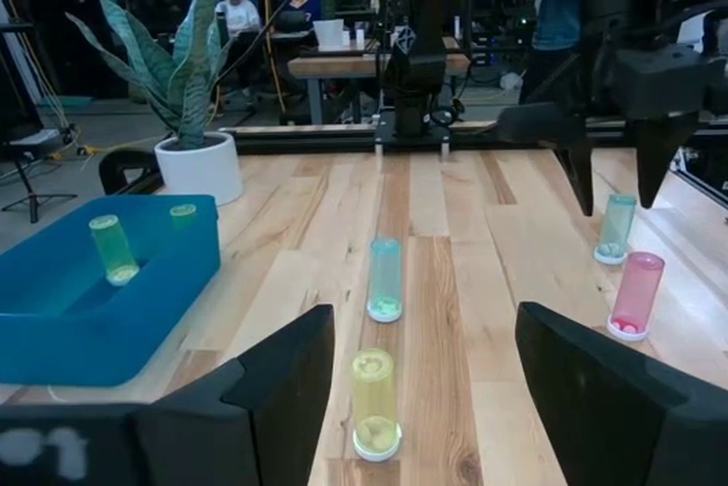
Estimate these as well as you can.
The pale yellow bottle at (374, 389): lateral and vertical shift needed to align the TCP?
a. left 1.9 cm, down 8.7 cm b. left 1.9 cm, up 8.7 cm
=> a
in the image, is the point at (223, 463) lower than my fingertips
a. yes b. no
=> a
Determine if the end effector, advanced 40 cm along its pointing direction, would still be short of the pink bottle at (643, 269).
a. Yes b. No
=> b
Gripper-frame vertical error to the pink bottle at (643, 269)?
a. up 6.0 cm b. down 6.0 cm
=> b
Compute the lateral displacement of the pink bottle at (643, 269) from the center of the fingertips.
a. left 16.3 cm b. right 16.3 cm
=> b
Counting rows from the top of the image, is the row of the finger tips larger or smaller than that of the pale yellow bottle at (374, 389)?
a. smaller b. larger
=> a
